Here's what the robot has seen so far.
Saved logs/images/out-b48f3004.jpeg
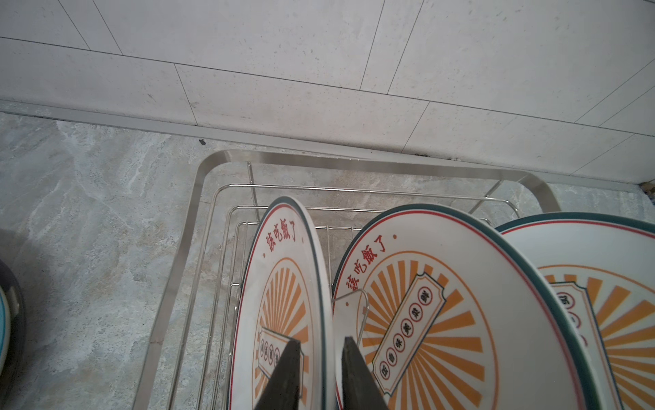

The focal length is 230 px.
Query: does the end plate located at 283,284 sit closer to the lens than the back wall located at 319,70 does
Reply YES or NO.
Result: YES.
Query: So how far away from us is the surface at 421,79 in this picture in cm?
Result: Approx. 28.8 cm.
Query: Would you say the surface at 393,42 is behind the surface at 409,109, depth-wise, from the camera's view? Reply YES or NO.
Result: NO.
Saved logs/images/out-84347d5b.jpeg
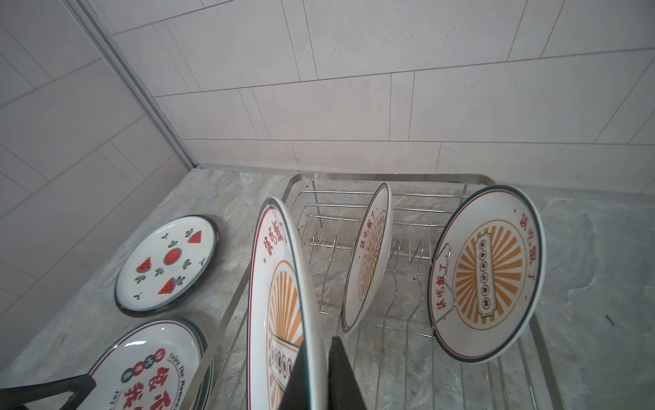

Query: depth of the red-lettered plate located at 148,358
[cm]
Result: Approx. 36.1 cm.
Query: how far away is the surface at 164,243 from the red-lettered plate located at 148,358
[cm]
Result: Approx. 23.2 cm.
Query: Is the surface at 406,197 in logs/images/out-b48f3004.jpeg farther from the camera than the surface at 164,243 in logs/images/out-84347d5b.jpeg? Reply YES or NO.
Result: NO.
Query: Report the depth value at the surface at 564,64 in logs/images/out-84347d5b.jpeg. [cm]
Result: Approx. 31.2 cm.
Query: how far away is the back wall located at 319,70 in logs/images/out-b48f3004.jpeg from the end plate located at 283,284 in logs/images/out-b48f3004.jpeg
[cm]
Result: Approx. 25.3 cm.
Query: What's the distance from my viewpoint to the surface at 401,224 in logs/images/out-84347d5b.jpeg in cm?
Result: Approx. 43.2 cm.
